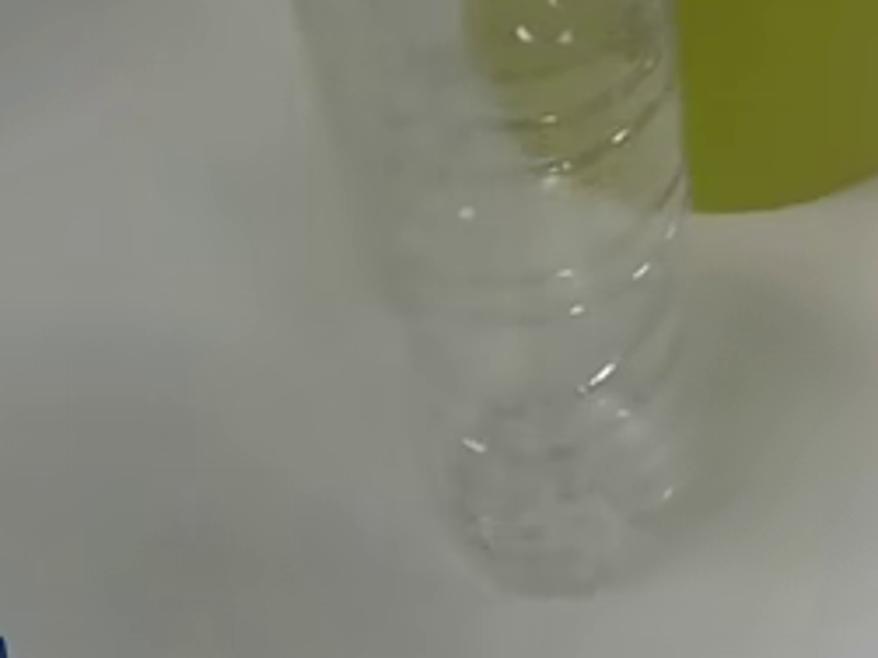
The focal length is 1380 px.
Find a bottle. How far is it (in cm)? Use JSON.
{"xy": [484, 12], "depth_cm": 20.5}
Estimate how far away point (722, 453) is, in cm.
34.5
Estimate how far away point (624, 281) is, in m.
0.255
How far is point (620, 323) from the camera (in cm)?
26.3
